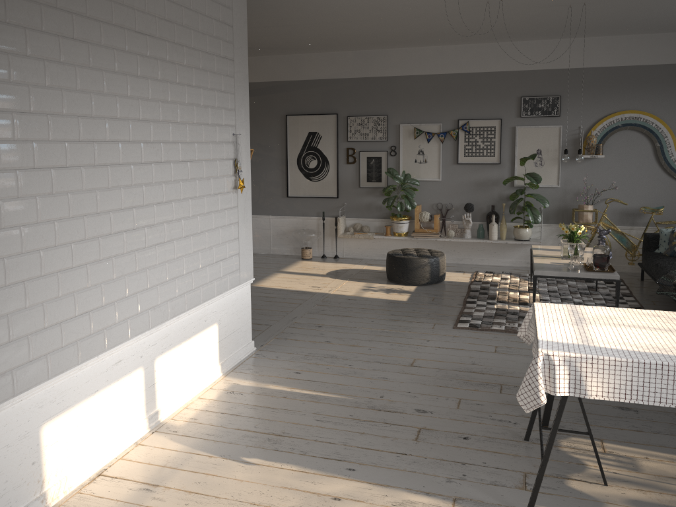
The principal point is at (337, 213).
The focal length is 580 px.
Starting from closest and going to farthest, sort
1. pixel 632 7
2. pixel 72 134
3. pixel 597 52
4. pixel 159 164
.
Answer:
1. pixel 72 134
2. pixel 159 164
3. pixel 632 7
4. pixel 597 52

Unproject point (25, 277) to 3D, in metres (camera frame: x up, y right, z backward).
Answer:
(-0.28, -1.35, -2.52)

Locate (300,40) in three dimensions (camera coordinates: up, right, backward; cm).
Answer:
(222, -49, -749)

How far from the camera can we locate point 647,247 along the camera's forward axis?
22.7ft

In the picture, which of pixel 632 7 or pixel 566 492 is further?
pixel 632 7

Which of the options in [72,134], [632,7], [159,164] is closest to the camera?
[72,134]

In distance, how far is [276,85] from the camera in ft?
28.7

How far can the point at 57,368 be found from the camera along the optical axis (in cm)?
271

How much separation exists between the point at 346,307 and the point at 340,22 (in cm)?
310

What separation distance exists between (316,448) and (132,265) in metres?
1.42

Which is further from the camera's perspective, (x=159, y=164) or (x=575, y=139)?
(x=575, y=139)

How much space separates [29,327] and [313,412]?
5.84 feet

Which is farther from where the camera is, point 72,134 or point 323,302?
point 323,302

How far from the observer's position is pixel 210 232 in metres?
4.02

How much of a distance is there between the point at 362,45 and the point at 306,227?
2.78 m

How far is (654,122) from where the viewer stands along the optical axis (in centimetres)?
727

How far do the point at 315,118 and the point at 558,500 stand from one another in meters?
6.62

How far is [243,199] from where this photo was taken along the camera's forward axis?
450 centimetres

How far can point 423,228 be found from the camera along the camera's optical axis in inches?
322

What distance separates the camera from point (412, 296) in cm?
644

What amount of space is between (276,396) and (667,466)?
89.5 inches

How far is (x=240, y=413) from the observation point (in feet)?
11.9

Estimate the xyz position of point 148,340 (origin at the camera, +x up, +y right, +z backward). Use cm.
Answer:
(-74, -111, -342)
